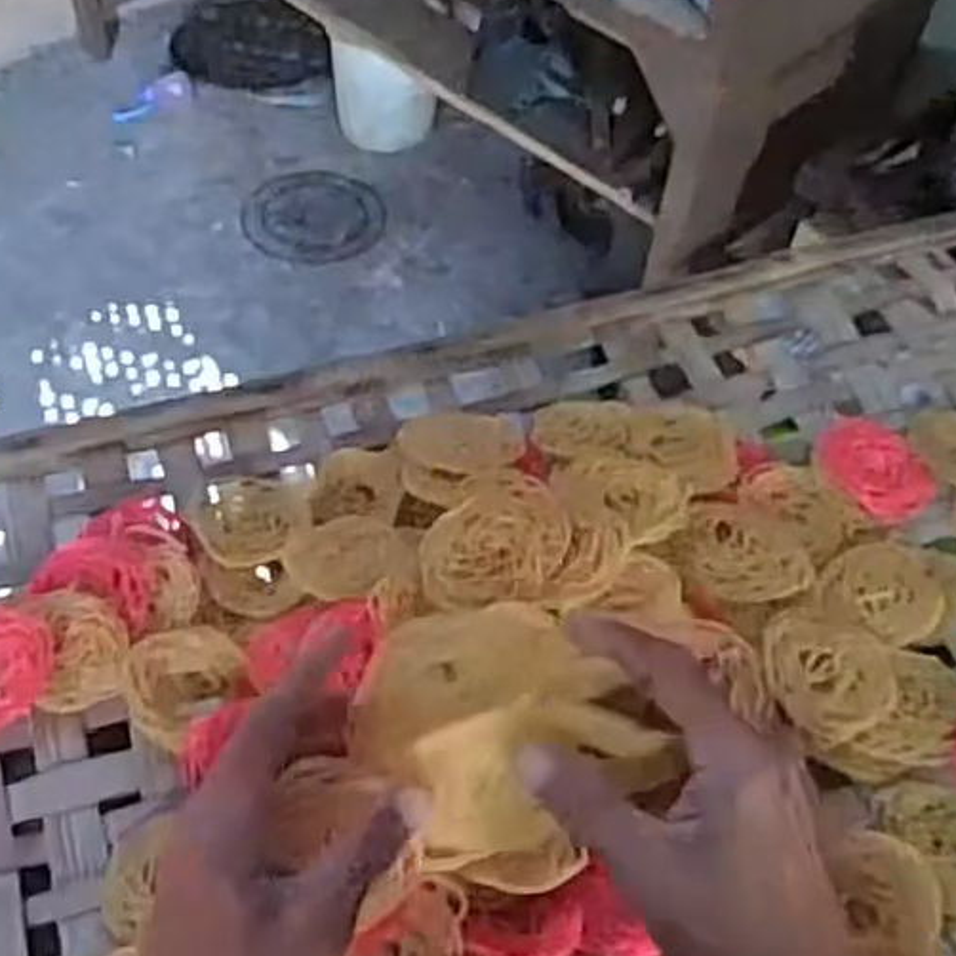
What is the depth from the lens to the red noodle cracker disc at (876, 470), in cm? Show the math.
Edge pixels: (828, 426), (925, 511)
Actual size across the line of sight ≈ 7.9 cm
Size in the image = √((925 - 828)² + (511 - 426)²) = 129 px
Focal length ≈ 1210 px
Depth = focal length · actual size / size in the image = 1210 · 7.9 / 129 = 74.1 cm
